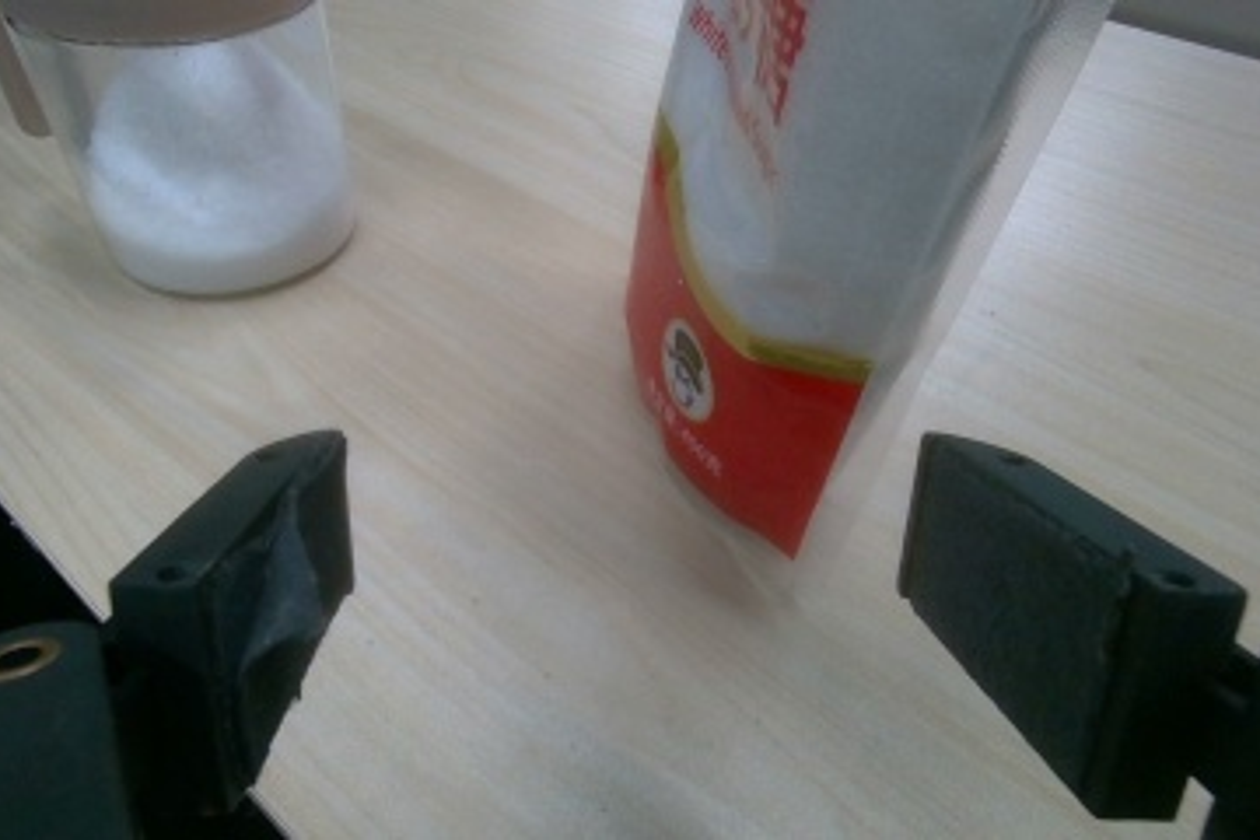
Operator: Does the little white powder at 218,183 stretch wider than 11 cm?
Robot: no
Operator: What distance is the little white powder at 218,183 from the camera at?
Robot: About 20.8 cm from the camera.
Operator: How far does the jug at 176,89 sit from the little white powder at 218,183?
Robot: They're about 2.7 cm apart.
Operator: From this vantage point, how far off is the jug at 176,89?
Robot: About 18.7 cm.
